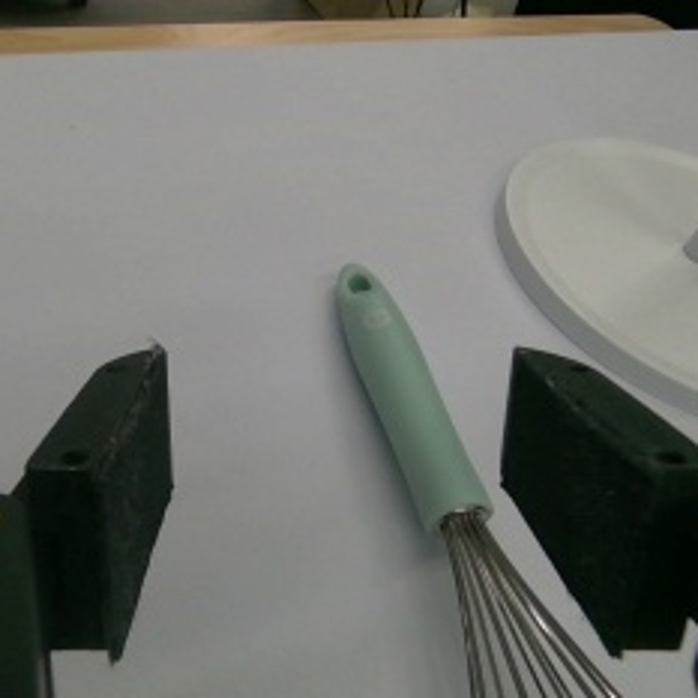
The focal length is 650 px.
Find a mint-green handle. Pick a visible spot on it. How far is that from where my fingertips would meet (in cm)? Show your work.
Where the fingertips would meet: at (325, 403), depth ≈ 11.4 cm
Mint-green handle: at (438, 471), depth ≈ 20.2 cm
Forward = object depth - fingertip depth = 20.2 - 11.4 = 8.8 cm
Right of the fingertips ≈ 4.3 cm
Down from the fingertips ≈ 2.7 cm
Straight-line distance = √(forward² + right² + down²) = √(8.8² + 4.3² + 2.7²) = 10.2 cm
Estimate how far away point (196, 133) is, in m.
0.35
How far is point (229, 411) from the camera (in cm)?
23.8
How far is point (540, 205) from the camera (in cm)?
34.5
